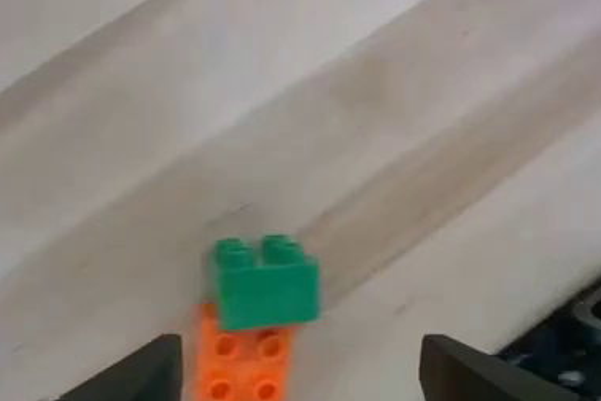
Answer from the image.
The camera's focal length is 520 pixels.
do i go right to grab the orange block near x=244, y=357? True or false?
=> False
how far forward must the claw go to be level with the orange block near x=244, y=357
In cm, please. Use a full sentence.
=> Looking down the gripper's axis, the fingertips are behind the orange block near x=244, y=357 by 5.4 centimeters.
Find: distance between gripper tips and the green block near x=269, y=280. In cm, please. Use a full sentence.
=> The gap between the jaw tips and the green block near x=269, y=280 is about 5.2 centimeters.
